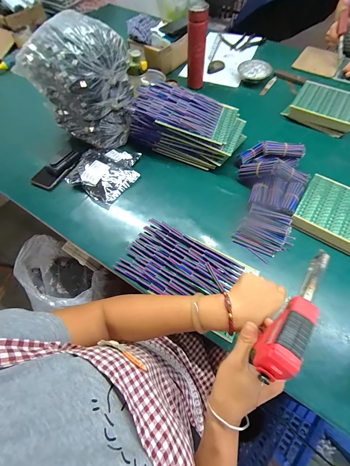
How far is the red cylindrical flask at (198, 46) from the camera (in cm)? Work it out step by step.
Endpoints: (198, 4), (197, 89)
Physical size ≈ 30.0 cm
Size in the image = √((198 − 197)² + (89 − 4)²) = 85 px
Focal length ≈ 210 px
Distance from the camera = focal length × physical size / size in the image = 210 × 30.0 / 85 = 74.1 cm
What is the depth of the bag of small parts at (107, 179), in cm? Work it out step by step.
Endpoints: (141, 153), (101, 206)
Physical size ≈ 19.3 cm
Size in the image = √((141 − 101)² + (206 − 153)²) = 66 px
Distance from the camera = focal length × physical size / size in the image = 210 × 19.3 / 66 = 61.4 cm
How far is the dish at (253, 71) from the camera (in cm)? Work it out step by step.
Endpoints: (237, 71), (272, 71)
Physical size ≈ 13.8 cm
Size in the image = 272 − 237 = 35 px
Distance from the camera = focal length × physical size / size in the image = 210 × 13.8 / 35 = 82.8 cm
